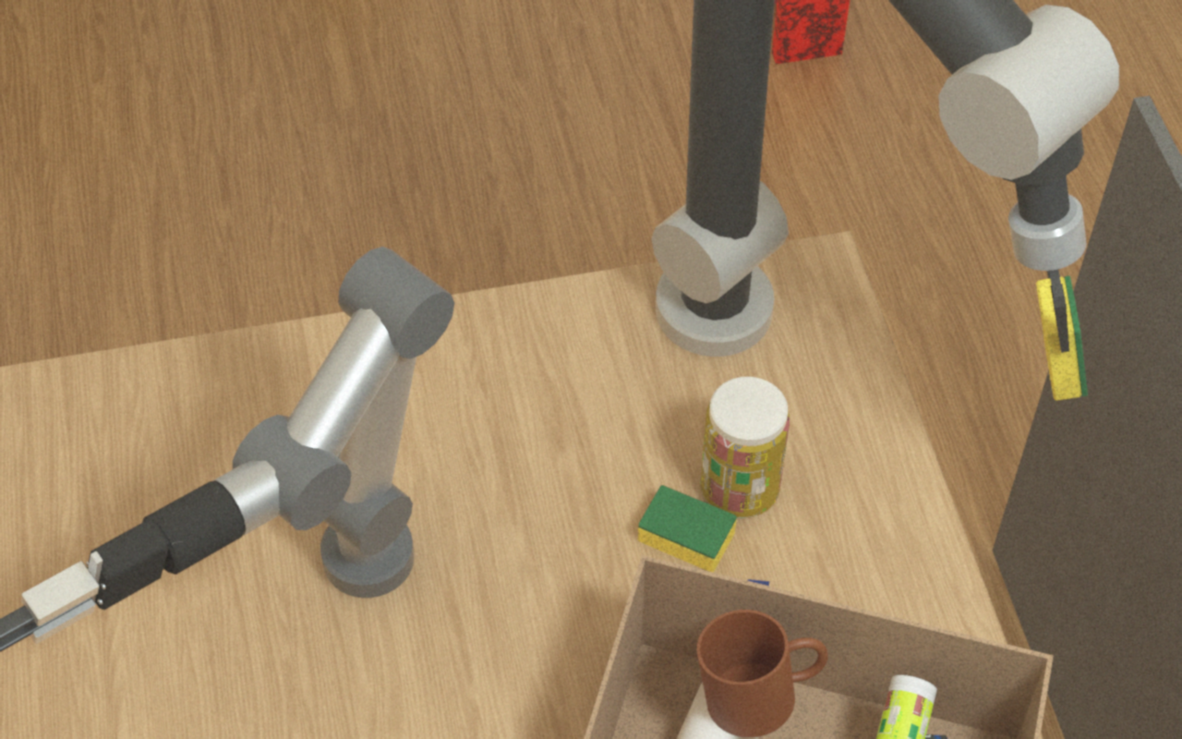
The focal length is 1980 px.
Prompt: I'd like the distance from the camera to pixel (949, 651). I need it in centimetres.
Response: 190 centimeters.

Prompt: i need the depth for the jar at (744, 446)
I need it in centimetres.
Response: 204 centimeters.

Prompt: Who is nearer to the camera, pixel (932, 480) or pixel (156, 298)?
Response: Pixel (932, 480).

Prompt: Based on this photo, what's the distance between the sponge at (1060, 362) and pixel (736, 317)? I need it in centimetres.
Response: 50 centimeters.

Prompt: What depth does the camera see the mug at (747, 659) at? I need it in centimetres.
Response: 195 centimeters.

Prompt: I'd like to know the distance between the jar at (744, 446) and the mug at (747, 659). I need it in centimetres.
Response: 23 centimeters.

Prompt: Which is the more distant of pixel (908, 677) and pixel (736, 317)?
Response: Pixel (736, 317).

